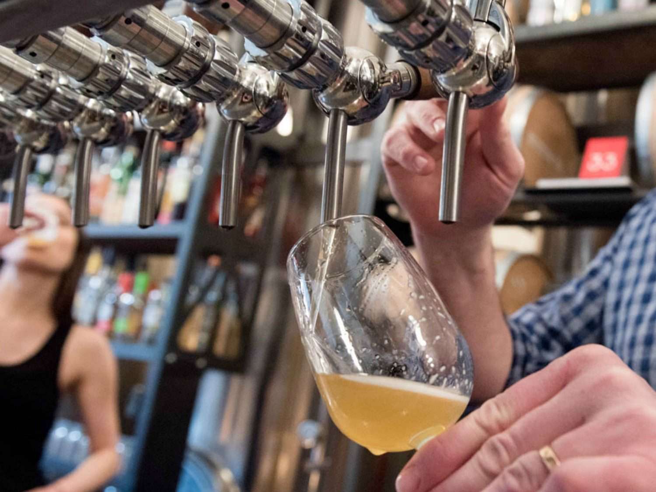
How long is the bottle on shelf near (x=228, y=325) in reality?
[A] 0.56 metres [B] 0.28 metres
[B]
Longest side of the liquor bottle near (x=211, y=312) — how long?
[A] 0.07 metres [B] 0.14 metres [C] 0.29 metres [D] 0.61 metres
[C]
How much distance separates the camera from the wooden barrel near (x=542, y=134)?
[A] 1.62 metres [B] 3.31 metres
[B]
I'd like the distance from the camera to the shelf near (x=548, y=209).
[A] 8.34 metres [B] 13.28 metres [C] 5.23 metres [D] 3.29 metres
[D]
